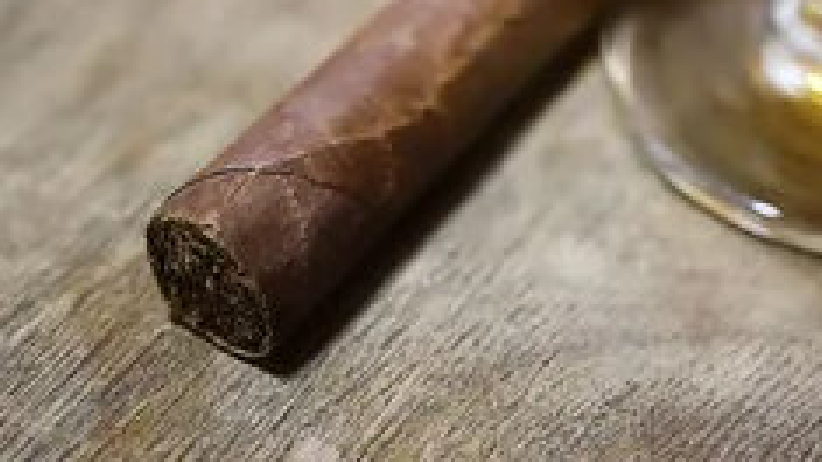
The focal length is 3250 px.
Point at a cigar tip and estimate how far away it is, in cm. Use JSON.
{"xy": [208, 288], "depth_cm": 32.1}
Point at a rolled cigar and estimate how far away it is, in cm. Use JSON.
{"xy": [400, 103], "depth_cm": 33.5}
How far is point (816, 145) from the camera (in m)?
0.355
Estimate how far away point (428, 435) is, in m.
0.319
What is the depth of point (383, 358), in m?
0.326
